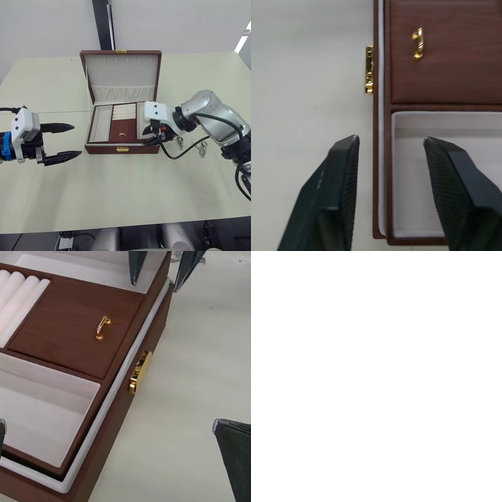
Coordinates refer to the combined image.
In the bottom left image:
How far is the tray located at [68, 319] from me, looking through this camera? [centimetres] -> ~24.9 centimetres
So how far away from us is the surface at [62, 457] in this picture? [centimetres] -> ~18.0 centimetres
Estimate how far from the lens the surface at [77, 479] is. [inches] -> ~6.6 inches
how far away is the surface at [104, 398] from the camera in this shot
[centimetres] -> ~20.1 centimetres
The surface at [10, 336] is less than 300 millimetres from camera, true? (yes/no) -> yes
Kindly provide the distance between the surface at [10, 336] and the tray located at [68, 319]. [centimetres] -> ~4.9 centimetres
